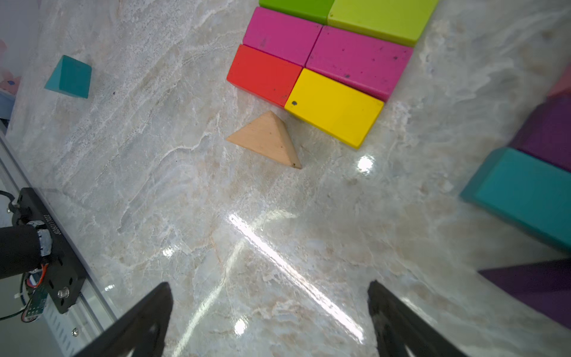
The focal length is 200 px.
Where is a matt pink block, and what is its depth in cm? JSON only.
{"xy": [365, 62], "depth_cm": 13.1}
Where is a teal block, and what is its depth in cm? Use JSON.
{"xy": [70, 79], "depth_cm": 25.5}
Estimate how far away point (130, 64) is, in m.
0.24
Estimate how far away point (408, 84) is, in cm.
13.5
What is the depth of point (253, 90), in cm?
16.2
